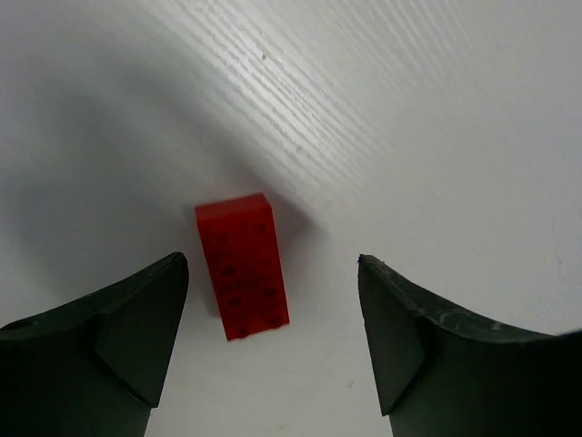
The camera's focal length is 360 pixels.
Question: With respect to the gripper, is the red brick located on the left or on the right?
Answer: Left

